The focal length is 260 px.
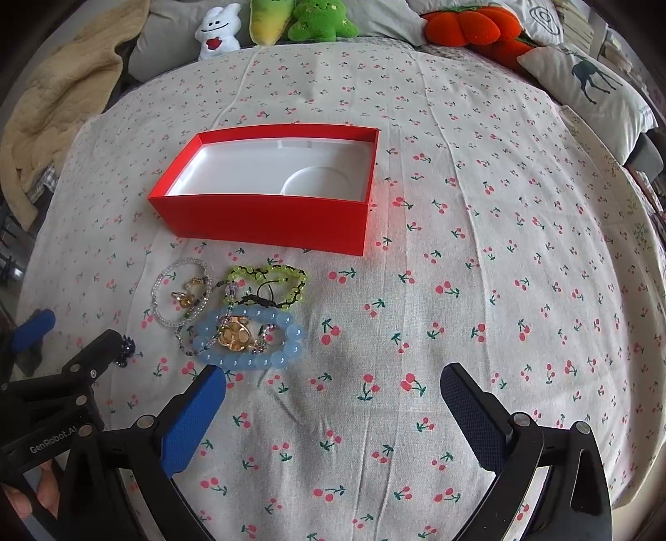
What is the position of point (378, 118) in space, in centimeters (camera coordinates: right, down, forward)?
(5.2, -20.8, 25.2)

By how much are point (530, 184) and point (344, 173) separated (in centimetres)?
23.7

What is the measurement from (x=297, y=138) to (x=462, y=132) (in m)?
0.220

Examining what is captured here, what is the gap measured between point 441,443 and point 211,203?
21.8 centimetres

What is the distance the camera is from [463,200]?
0.208m

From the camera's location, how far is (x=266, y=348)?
166mm

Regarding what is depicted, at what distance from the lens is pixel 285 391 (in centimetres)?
15.2

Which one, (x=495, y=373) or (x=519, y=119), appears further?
(x=519, y=119)

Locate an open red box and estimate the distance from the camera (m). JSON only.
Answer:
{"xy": [266, 217], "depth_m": 0.163}

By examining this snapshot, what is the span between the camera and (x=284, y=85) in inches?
11.21

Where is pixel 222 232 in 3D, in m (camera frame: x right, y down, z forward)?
(-0.090, -0.049, 0.187)

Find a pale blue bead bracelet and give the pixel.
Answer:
(287, 333)

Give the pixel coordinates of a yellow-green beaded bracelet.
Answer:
(266, 276)

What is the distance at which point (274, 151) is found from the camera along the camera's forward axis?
19.2 centimetres

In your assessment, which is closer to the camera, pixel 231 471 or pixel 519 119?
pixel 231 471

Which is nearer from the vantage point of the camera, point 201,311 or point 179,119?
point 201,311

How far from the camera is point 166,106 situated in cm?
29.2

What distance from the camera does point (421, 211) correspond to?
203 mm

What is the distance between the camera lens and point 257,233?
183mm

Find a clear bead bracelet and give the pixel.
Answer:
(166, 291)

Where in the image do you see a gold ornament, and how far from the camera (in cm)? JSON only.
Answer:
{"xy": [234, 333], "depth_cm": 16.8}

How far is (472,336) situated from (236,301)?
0.570 feet
